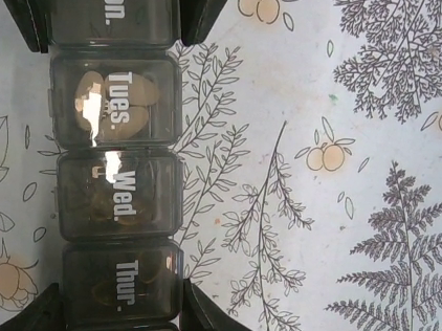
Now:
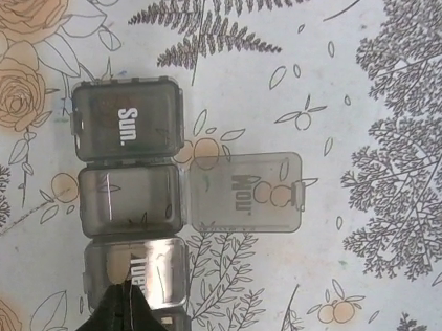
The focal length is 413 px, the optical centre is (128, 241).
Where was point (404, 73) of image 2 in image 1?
out of view
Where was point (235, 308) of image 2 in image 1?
[215, 148]
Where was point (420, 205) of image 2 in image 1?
[411, 34]
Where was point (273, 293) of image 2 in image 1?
[259, 131]
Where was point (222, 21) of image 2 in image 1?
out of view
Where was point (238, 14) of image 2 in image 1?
out of view
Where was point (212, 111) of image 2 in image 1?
out of view
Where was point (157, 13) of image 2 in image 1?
out of view
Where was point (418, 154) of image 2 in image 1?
out of view
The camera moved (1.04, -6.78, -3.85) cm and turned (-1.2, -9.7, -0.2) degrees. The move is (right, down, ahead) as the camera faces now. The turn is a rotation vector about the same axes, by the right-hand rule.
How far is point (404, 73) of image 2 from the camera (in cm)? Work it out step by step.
In image 1: out of view, so can't triangulate
Estimated depth ≈ 16.4 cm
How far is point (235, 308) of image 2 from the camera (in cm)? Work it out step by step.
In image 1: (215, 148)
Lens distortion: small
Corrected for the turn = (215, 148) rotated by (1.2, 9.7, 0.2) degrees = (293, 134)
Parallax in y = 134 - 308 = -174 px
Pixels from centre = 134 - 241 = -107 px
Depth = (focal length · move down - pixels from centre · move ahead) / parallax = (413 · (-6.78) - (-107) · (-3.85)) / (-174) = (-2800.14 - 411.95) / (-174) = -3212.09 / (-174) = 18.5 cm
